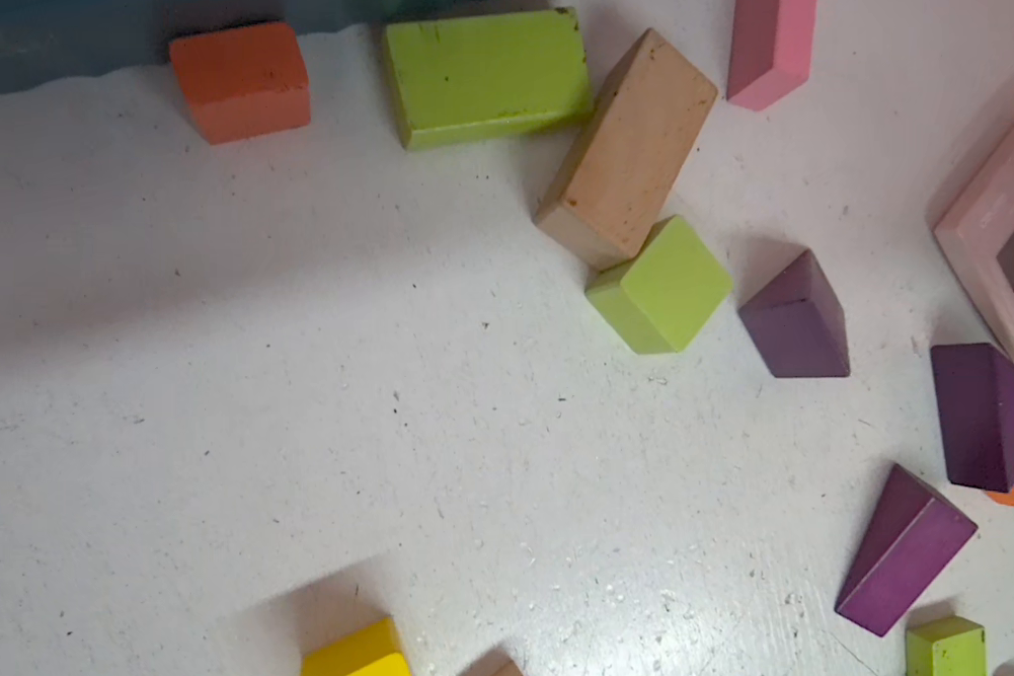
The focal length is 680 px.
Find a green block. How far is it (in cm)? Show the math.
Position in the image: (488, 75)
Edges: (393, 89), (585, 60)
Apparent size = √((585 − 393)² + (89 − 60)²) = 194 px
Physical size ≈ 5.9 cm
Distance from the camera = focal length × physical size / apparent size = 680 × 5.9 / 194 = 20.7 cm
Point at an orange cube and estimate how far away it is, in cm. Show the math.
Position in the image: (238, 71)
Edges: (184, 94), (306, 69)
Apparent size = √((306 − 184)² + (94 − 69)²) = 125 px
Physical size ≈ 2.9 cm
Distance from the camera = focal length × physical size / apparent size = 680 × 2.9 / 125 = 15.8 cm
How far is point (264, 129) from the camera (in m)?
0.189
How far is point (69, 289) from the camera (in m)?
0.181
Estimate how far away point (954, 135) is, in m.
0.281
